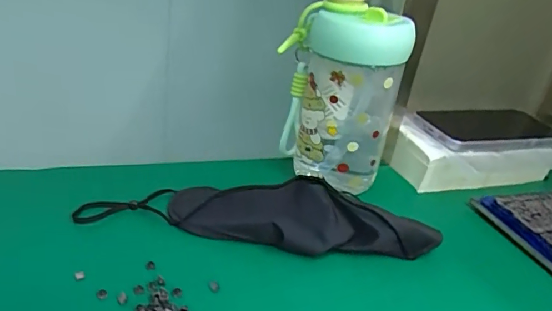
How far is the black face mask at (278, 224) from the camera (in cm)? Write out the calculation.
Opposite edges: (84, 203), (427, 252)
True size ≈ 28.4 cm
Apparent size = sqrt((427 - 84)^2 + (252 - 203)^2) = 346 px
Focal length ≈ 440 px
Distance = focal length * true size / apparent size = 440 * 28.4 / 346 = 36.1 cm
